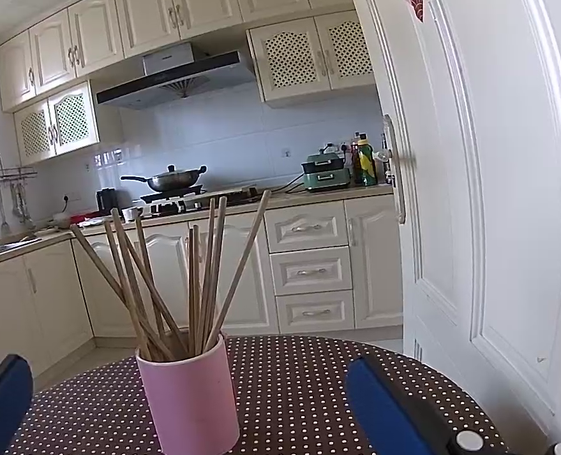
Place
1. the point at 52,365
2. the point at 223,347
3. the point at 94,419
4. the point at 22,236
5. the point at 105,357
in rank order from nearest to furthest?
the point at 223,347
the point at 94,419
the point at 52,365
the point at 105,357
the point at 22,236

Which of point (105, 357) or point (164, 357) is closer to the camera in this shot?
point (164, 357)

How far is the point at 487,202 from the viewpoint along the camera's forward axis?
492mm

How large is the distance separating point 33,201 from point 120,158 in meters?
0.743

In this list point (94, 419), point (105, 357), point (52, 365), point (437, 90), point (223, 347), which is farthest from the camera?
point (105, 357)

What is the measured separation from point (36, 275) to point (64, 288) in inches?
9.50

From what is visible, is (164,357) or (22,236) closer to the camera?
(164,357)

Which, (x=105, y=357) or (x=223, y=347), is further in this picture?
(x=105, y=357)

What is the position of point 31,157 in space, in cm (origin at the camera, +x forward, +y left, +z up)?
(236.2, 172.1, 52.9)

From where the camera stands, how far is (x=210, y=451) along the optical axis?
1.020ft

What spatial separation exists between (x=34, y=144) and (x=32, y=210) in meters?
0.489

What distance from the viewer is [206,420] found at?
308 mm

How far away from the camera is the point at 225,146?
2.408 metres

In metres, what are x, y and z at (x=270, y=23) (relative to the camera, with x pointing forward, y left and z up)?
(1.981, 0.006, 1.120)

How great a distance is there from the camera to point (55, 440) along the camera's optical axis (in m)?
0.332

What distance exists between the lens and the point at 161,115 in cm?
243.6

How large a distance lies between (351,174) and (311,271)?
57.8 centimetres

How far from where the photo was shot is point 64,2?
1.989 m

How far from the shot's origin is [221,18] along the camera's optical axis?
1930 mm

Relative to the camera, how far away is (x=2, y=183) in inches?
86.00

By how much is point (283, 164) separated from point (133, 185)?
1005 millimetres

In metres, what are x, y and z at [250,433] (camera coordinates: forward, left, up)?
(0.349, 0.021, -0.200)

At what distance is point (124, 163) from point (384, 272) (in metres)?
1.812
